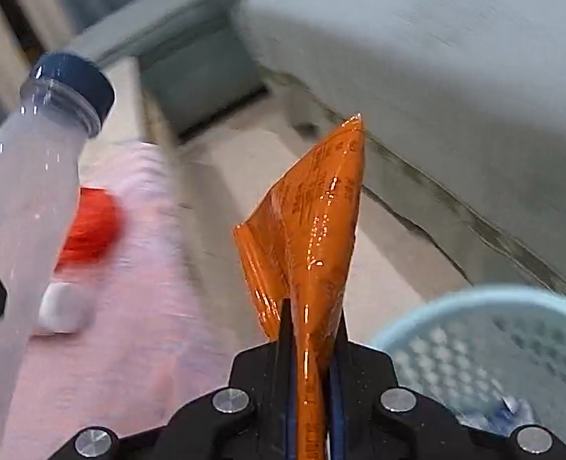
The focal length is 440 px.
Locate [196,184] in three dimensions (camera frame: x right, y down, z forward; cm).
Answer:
(-24.7, -12.8, 124.1)

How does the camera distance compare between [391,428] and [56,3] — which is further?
[56,3]

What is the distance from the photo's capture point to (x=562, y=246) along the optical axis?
14.13 inches

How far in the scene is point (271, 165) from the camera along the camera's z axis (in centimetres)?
114.9

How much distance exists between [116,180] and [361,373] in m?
0.461

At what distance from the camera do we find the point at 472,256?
569 mm

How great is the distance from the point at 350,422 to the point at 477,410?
0.487 metres

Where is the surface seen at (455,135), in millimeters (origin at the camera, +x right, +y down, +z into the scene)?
(183, -100, 437)

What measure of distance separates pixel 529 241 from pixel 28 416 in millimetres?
493

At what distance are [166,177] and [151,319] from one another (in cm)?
23.0

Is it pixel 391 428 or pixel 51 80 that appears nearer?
pixel 391 428

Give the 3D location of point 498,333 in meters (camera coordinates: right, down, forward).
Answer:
(0.209, 0.104, 0.387)

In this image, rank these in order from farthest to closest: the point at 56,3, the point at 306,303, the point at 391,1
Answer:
1. the point at 56,3
2. the point at 391,1
3. the point at 306,303

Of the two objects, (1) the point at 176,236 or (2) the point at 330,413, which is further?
(1) the point at 176,236

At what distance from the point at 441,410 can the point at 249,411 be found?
0.036 metres

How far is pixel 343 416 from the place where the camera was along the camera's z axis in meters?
0.078

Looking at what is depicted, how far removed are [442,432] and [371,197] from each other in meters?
0.857

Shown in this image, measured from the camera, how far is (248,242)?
0.477 ft

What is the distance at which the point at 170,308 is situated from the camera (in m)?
0.301

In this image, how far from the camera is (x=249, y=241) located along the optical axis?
144 mm

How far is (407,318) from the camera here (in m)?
0.387

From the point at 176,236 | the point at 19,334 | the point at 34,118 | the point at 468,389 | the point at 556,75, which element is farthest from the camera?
the point at 468,389

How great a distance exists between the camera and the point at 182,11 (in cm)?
119.2
